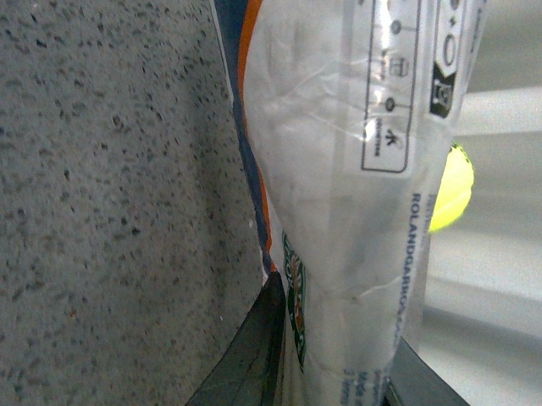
<question>How far from the camera would you say pixel [185, 338] is? Answer in centimetres. A rough figure will do.</question>
<answer>13</answer>
<question>Estimate depth: pixel [80, 299]. Answer in centimetres. A rough figure will do.</question>
<answer>10</answer>
<question>What depth would a depth sensor at the camera report for pixel [106, 375]? Answer in centimetres. A rough figure will do.</question>
<answer>10</answer>
<question>Using depth, how far is pixel [196, 361] from pixel [106, 375]? Answer in centimetres. A rough figure will do.</question>
<answer>4</answer>
